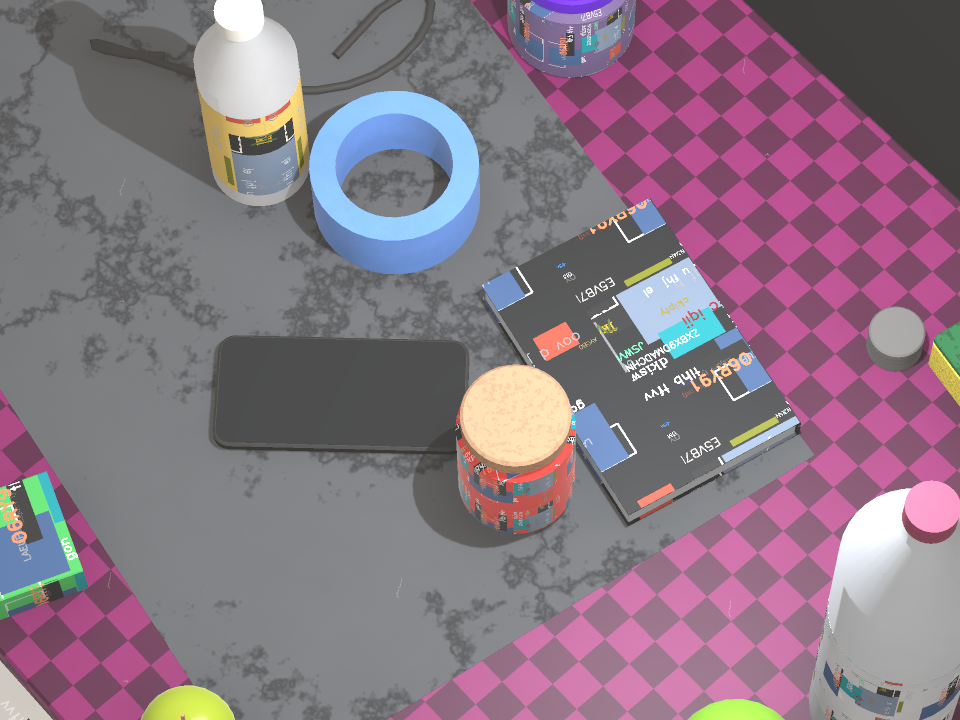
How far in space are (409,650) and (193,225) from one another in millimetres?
330

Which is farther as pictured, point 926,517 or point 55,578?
point 55,578

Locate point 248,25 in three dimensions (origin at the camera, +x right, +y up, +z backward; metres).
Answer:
(-0.141, 0.203, -2.137)

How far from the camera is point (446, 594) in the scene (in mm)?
2188

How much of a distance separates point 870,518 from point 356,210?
1.542 ft

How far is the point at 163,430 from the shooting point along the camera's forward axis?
223.8 cm

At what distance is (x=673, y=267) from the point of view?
2261 millimetres

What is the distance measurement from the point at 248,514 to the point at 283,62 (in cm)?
28.5

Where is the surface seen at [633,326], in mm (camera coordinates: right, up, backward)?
(98, 21, -2244)

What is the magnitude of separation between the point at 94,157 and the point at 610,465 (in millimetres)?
409

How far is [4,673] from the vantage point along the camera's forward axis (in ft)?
9.93

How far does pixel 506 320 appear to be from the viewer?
2.25m

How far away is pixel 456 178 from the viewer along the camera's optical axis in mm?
2258

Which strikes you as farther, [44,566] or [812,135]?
[812,135]

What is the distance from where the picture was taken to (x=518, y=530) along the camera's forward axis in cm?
219.4

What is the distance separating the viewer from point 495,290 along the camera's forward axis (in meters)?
2.26

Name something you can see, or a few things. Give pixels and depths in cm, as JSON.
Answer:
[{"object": "book", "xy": [642, 360], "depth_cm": 223.4}, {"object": "bottle", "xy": [893, 612], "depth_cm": 192.0}]

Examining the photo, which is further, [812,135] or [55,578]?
[812,135]
